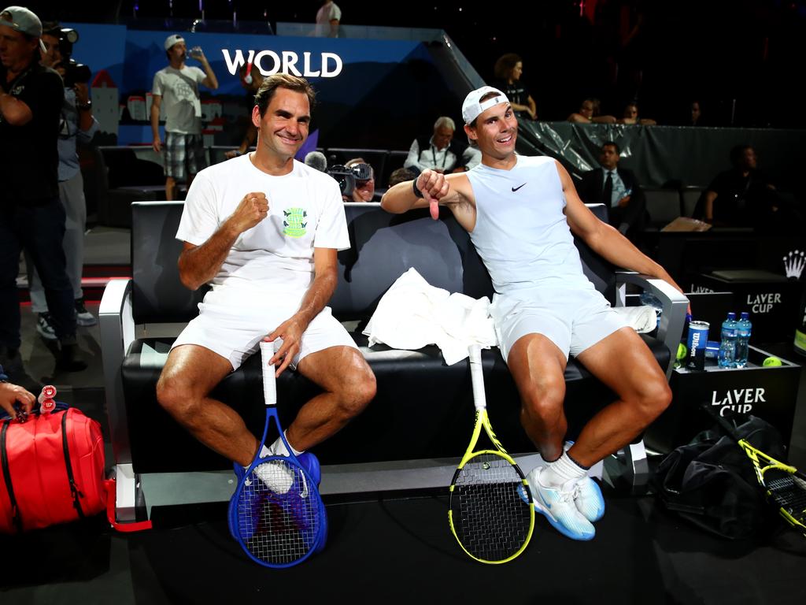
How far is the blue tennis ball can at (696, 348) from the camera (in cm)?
318.0
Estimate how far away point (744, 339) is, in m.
3.316
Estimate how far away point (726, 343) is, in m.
3.262
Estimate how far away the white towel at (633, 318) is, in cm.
302.0
